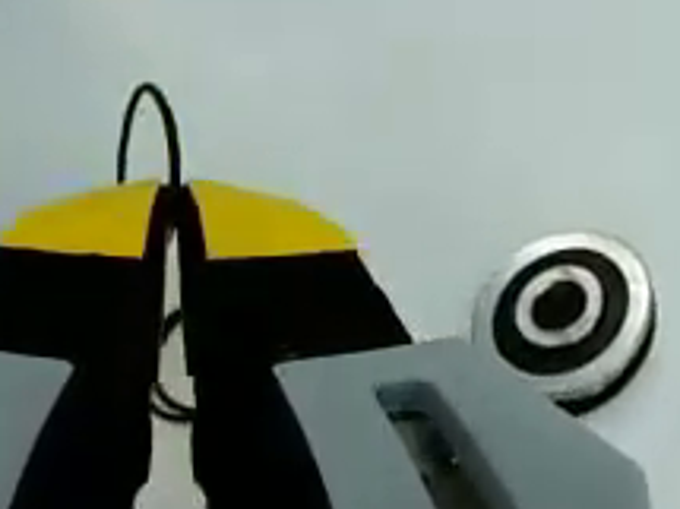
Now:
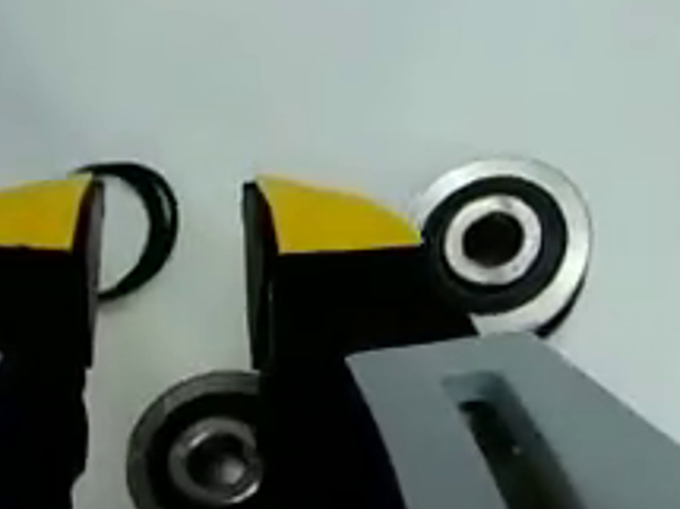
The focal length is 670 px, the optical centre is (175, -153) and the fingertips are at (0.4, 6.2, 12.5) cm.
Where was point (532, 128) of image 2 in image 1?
[595, 201]
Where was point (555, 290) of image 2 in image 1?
[616, 350]
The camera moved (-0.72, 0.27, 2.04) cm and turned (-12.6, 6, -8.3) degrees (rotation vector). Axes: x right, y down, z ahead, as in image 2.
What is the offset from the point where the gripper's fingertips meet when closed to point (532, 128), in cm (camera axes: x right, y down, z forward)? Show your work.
In image 1: (595, 201)
Lens distortion: too large to triangulate
Depth by eye ≈ 13.9 cm
Right of the camera ≈ 8.9 cm
Down from the camera ≈ 7.0 cm
From the fingertips = (right, down, depth) - fingertips = (8.9, 7.0, 13.9) - (0.4, 6.2, 12.5) = (8.5, 0.8, 1.4) cm
If I closed now, would that point be between the fingertips? no
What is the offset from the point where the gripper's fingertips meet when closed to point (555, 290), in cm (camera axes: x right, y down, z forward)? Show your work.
In image 1: (616, 350)
Lens distortion: too large to triangulate
Depth by eye ≈ 9.2 cm
Right of the camera ≈ 7.3 cm
Down from the camera ≈ 8.5 cm
From the fingertips = (right, down, depth) - fingertips = (7.3, 8.5, 9.2) - (0.4, 6.2, 12.5) = (6.9, 2.3, -3.3) cm
If I closed now, would that point be between the fingertips? no
